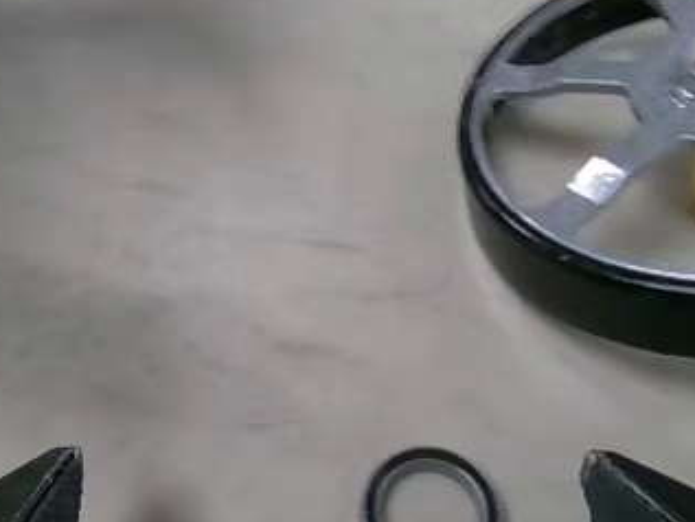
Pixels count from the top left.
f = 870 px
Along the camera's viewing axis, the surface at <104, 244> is 0.147 metres out.
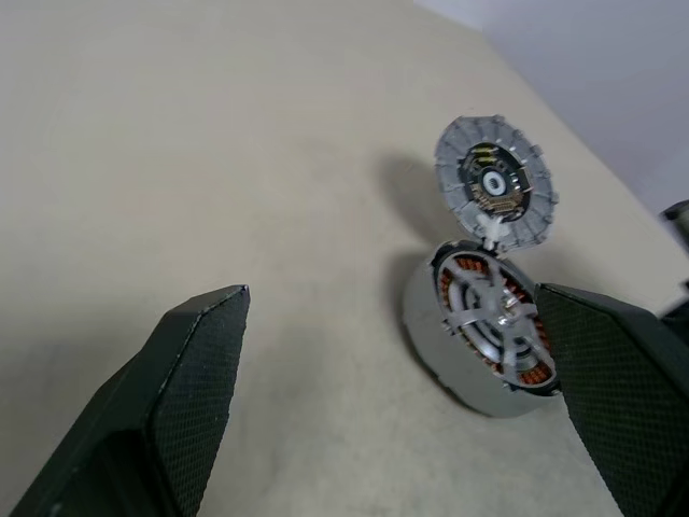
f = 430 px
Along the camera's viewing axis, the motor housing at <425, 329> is 0.184 metres out.
